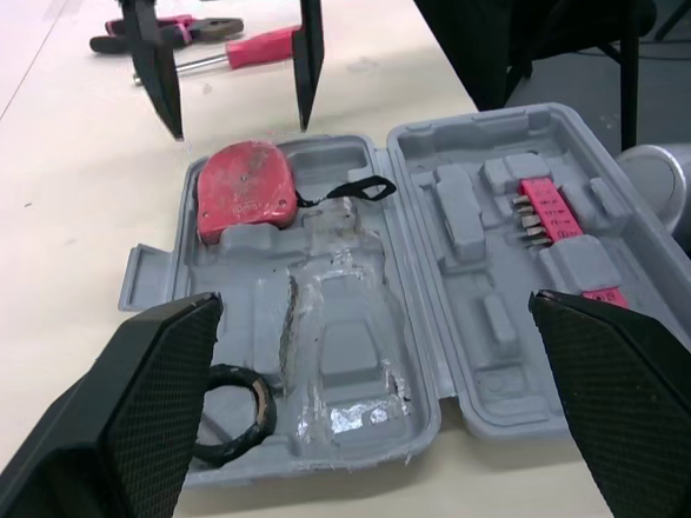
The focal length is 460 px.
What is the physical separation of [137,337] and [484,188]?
0.754ft

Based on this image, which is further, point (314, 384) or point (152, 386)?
point (314, 384)

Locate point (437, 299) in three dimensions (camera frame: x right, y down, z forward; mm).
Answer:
(44, 20, 222)

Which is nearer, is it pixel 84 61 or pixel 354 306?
pixel 354 306

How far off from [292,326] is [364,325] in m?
0.04

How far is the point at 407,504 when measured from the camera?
0.18 meters

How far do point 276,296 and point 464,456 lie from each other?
4.53 inches

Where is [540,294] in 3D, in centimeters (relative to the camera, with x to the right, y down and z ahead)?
(4.3, 0.8, 10.1)

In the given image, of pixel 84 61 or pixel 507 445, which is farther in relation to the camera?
pixel 84 61

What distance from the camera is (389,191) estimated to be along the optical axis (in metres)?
0.27

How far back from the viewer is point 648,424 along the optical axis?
6.7 centimetres

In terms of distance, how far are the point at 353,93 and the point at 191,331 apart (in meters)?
0.32

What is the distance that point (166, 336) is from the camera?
0.239ft

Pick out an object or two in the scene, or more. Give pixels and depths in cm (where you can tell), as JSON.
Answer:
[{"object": "tape roll", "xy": [231, 413], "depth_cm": 20.0}, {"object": "pliers", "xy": [167, 32]}]

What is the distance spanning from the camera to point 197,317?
8.9 centimetres

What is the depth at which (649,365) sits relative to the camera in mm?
67

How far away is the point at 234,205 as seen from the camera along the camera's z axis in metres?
0.27

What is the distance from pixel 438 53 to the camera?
38.8 cm
